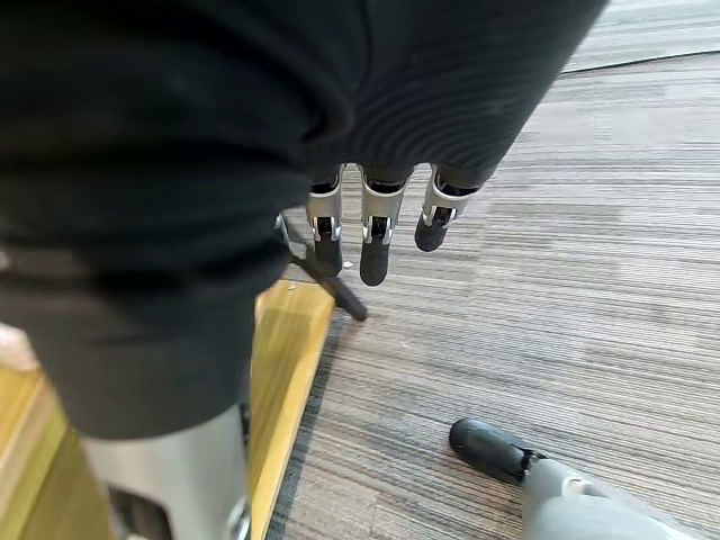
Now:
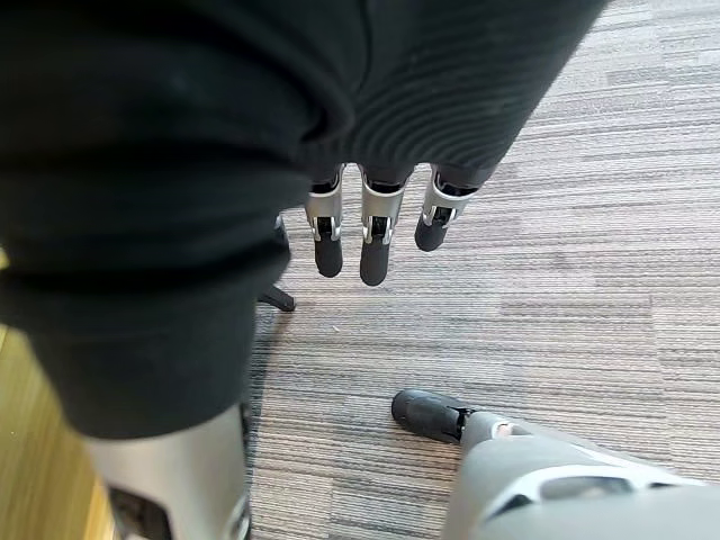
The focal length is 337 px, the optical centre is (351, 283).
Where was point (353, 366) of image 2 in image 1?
[416, 384]
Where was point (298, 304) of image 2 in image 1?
[370, 315]
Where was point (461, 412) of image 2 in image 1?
[526, 453]
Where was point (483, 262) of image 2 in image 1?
[570, 303]
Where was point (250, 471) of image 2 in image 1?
[300, 466]
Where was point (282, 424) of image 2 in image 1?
[337, 427]
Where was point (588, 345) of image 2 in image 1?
[680, 409]
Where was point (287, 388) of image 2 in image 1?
[347, 394]
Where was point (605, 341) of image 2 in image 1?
[700, 408]
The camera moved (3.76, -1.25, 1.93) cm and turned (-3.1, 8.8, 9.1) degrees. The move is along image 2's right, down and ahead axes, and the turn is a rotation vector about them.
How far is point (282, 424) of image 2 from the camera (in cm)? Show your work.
In image 1: (337, 427)
Lens distortion: small
With the camera's turn undone = (337, 427) rotated by (3.1, -8.8, -9.1) degrees = (307, 412)
Parallax in x = 307 − 282 = 25 px
Pixels from centre = 307 − 351 = -44 px
Depth = (focal length × move right − pixels from centre × move ahead) ÷ parallax = (337 × 3.76 − (-44) × 1.93) ÷ 25 = (1267.12 − (-84.92)) ÷ 25 = 1352.04 ÷ 25 = 54.1 cm
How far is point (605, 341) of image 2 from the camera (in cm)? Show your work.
In image 1: (700, 408)
Lens distortion: too large to triangulate
Estimated depth ≈ 46.9 cm
